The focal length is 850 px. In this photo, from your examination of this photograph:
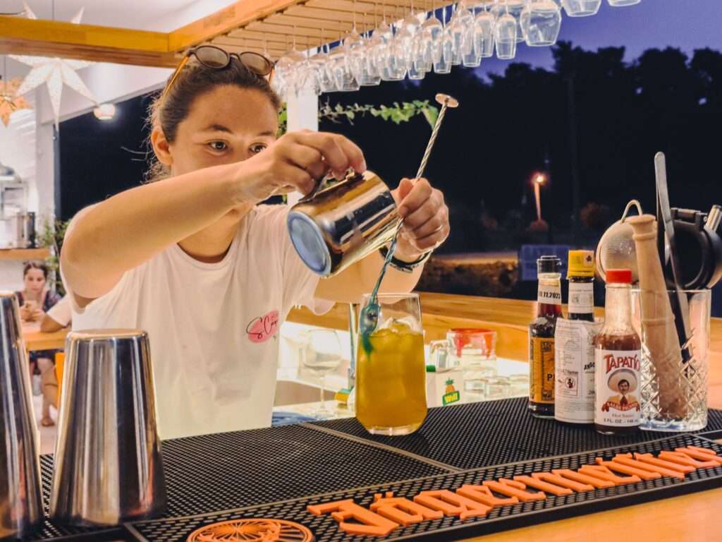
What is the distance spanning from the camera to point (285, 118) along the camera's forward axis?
13.9 ft

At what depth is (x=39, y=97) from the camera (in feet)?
28.1

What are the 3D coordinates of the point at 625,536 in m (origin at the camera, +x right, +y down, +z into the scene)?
(0.25, 0.26, 0.82)

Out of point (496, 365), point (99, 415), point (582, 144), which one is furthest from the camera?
point (582, 144)

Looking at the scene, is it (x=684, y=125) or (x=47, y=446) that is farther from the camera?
(x=47, y=446)

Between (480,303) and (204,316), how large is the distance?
205 cm

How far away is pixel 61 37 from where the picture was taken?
3.13 metres

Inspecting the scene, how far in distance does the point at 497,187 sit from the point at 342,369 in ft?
5.83

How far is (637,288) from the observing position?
132 centimetres

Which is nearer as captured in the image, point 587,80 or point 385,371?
point 385,371

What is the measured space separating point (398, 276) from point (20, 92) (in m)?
5.23

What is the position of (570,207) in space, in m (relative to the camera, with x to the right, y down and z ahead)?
(1.04, -0.32, 4.26)

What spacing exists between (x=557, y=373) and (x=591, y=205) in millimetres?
2971

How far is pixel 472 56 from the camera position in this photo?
8.62ft

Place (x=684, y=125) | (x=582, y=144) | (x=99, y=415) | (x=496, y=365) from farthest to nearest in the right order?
(x=582, y=144)
(x=684, y=125)
(x=496, y=365)
(x=99, y=415)

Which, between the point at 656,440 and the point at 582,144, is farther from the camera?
the point at 582,144

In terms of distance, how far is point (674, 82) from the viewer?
3.56 m

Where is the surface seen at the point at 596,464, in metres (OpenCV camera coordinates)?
(0.29, 0.24, 1.05)

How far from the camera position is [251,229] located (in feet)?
5.75

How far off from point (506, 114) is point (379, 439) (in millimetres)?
3786

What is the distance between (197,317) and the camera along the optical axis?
1.63 m

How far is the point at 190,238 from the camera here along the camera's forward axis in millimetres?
1657

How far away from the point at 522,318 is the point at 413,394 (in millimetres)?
1753
